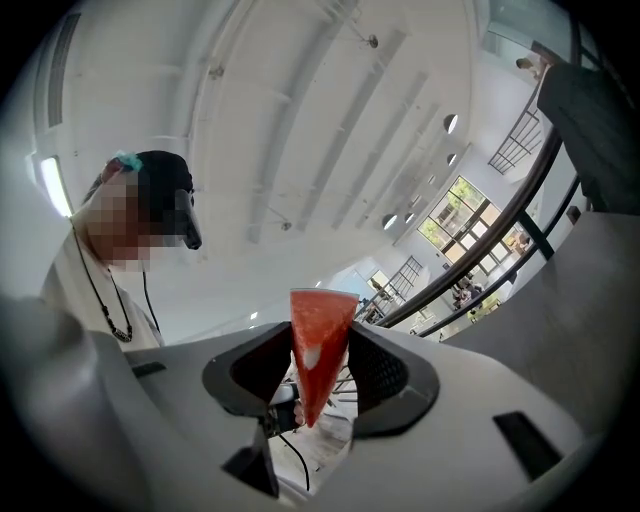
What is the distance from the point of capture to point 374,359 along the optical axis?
6.5 cm

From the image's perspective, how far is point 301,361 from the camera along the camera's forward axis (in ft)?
0.244

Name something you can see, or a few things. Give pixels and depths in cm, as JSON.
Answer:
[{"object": "watermelon", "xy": [318, 346], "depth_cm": 7.5}]

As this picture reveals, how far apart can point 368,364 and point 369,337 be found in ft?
0.054

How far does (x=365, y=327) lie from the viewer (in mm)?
83

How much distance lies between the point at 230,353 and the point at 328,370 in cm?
5.5

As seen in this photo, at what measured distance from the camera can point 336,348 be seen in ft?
0.259

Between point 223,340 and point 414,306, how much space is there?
956 mm

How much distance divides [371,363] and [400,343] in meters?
0.019

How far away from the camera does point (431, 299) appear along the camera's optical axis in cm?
70.0

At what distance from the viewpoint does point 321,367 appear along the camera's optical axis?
73 mm

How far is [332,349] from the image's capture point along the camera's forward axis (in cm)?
7.7

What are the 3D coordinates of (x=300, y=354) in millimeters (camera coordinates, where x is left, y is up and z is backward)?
(12, -57, -75)

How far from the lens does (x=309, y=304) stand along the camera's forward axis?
96 mm

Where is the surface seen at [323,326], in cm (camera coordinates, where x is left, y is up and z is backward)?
(-0.1, -4.3, -8.3)
